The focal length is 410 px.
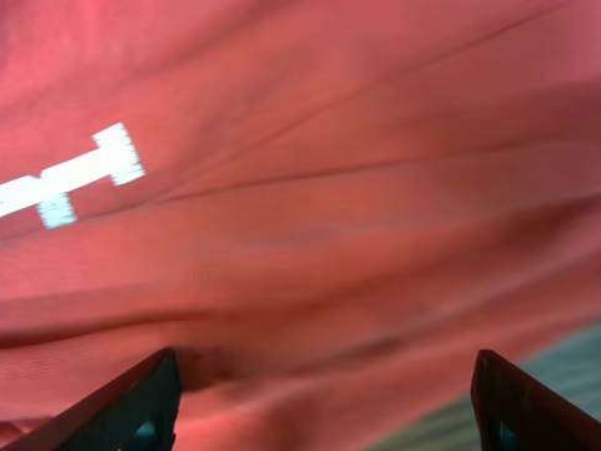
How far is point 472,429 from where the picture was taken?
5.49 inches

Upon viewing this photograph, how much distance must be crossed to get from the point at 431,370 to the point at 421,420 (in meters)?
0.02

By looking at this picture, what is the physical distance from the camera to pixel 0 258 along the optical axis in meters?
0.11

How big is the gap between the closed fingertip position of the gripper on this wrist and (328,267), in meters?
0.04

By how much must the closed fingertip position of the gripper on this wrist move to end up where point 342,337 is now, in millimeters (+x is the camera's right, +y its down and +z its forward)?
(7, 1, 32)

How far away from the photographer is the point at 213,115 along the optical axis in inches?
4.34

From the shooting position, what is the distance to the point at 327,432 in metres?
0.13

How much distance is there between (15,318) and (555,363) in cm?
17.2

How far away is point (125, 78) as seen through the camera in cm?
10.7

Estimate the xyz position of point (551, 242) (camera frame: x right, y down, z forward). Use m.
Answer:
(0.082, 0.006, 0.127)

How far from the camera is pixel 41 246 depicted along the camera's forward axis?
114 mm

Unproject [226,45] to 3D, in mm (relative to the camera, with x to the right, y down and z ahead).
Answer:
(-19, -47, 107)

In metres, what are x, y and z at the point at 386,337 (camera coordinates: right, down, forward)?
(0.028, 0.036, 0.129)

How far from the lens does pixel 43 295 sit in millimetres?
116

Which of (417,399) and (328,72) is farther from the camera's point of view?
(417,399)

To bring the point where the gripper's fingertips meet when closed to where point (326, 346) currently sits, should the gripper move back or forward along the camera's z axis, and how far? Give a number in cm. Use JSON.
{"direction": "forward", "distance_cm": 3.2}

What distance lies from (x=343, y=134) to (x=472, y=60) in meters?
0.04

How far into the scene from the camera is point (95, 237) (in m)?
0.11

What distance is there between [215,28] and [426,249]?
86mm

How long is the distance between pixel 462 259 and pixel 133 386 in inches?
3.83

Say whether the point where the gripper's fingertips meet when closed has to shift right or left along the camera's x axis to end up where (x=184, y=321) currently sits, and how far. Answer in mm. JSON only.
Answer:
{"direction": "left", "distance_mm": 40}

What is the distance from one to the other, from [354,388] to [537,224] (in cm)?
8.0

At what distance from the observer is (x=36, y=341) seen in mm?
119

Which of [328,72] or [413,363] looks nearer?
[328,72]

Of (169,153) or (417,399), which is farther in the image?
(417,399)
